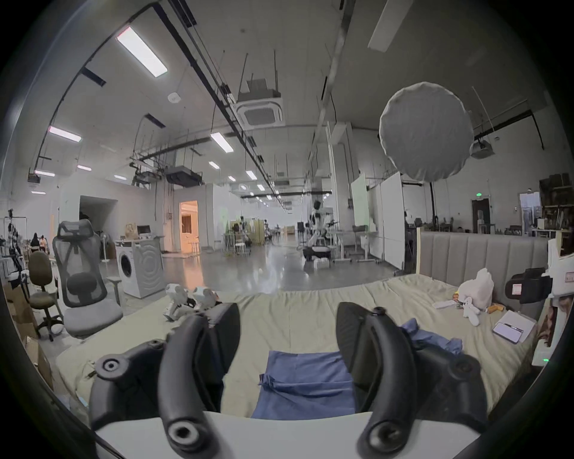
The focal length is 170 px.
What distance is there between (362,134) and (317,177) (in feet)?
9.785

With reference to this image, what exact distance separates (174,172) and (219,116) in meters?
2.809

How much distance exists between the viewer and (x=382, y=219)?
341.2 cm

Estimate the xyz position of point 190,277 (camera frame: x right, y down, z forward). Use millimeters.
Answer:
(-2109, 1047, 3223)

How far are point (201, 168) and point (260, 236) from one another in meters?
4.313

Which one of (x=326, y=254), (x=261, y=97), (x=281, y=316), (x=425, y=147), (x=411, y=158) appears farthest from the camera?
(x=326, y=254)

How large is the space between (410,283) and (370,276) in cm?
185.2

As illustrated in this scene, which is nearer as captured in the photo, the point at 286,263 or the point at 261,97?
the point at 261,97

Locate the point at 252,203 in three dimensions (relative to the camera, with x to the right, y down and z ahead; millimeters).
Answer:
(-1671, -1298, 8034)

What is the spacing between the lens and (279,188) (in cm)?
831.6

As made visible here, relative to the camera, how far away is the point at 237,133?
4.184 metres

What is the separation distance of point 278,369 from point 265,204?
7.813 m

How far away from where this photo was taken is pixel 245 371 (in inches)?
15.94

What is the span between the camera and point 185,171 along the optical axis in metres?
5.779

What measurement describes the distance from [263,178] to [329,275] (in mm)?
6251

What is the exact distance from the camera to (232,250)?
6154 millimetres

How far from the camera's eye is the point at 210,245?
22.031ft

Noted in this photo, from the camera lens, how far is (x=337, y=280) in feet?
9.091

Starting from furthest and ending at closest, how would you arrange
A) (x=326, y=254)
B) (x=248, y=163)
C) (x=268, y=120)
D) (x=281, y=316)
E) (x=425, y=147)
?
(x=248, y=163), (x=326, y=254), (x=268, y=120), (x=425, y=147), (x=281, y=316)

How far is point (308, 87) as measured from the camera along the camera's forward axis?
3.987 m

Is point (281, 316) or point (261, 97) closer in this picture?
point (281, 316)

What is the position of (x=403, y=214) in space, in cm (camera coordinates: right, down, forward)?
(197.1, -26.3, 244.9)
